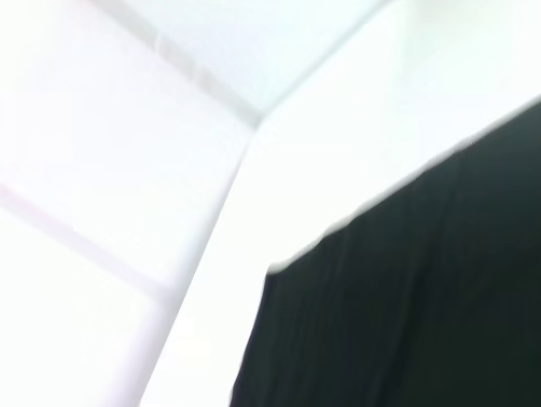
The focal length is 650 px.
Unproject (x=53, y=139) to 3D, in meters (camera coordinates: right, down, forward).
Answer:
(-0.341, -0.100, 1.045)

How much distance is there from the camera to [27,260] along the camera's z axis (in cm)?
95.9

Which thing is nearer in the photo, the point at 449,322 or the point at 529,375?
the point at 529,375

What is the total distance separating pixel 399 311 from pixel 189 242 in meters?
0.655

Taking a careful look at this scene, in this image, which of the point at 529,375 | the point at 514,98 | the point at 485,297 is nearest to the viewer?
the point at 529,375

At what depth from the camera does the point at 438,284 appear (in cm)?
49.6

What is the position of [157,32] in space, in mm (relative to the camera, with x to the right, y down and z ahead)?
(-195, -295, 1147)

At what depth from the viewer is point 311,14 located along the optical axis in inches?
40.79

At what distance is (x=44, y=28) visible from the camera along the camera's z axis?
3.606ft

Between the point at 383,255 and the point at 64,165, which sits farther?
the point at 64,165

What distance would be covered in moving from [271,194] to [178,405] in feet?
1.104

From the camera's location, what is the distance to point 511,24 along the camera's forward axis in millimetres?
643

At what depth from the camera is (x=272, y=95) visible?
1.186 metres

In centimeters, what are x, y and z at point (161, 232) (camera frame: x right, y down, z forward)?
(-18.4, 4.9, 110.1)

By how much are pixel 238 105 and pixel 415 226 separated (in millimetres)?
709

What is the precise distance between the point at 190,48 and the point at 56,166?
12.26 inches

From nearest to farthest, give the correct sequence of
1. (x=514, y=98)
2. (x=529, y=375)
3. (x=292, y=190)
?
(x=529, y=375) → (x=514, y=98) → (x=292, y=190)

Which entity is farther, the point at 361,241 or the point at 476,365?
the point at 361,241

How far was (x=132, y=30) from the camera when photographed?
1159mm

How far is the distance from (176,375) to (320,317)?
0.331m

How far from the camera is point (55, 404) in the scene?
3.003ft

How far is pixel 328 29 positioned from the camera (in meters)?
1.049

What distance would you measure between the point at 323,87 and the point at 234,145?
0.250 meters
